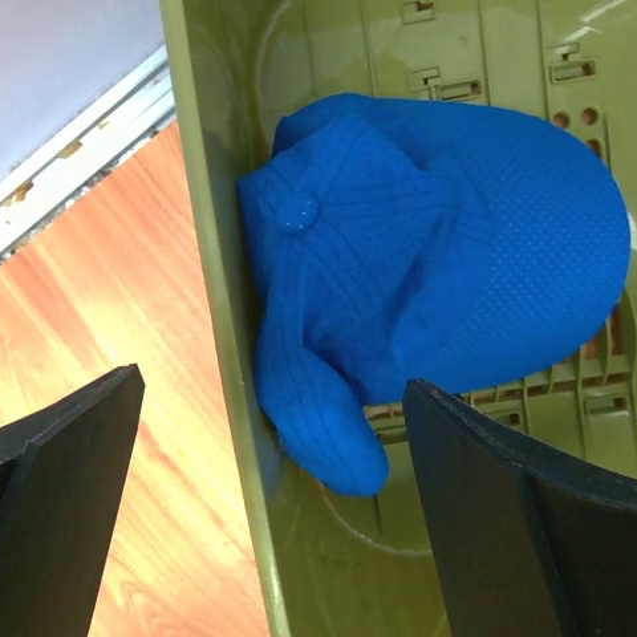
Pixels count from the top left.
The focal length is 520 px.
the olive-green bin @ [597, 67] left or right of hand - Right
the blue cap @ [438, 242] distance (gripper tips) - 0.09 m
